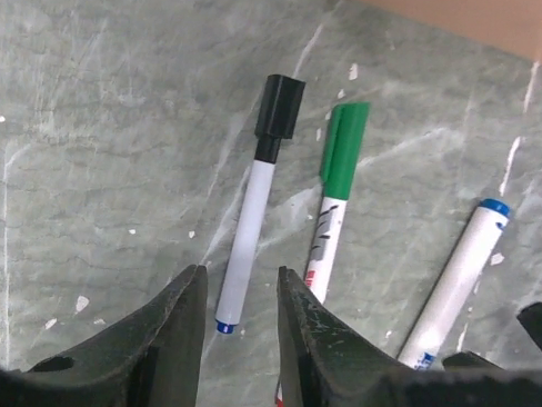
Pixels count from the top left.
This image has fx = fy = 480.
Relative to the camera, pixel (312,18) sits at a depth of 195 mm.
The 3D distance between pixel (161,378) and pixel (252,245) comes to 115 mm.
Pixel (151,155) is at a depth of 180 mm.
From the lens, pixel (252,245) is about 194 mm away.
The straight-line distance between pixel (312,18) and pixel (151,155) is 85 mm.
From the camera's viewpoint, the farther of pixel (84,3) and pixel (161,378) is pixel (84,3).
A string stretched from pixel (144,237) to pixel (84,3) would measure 85 mm.
The camera depth at pixel (98,61) is 168 mm.
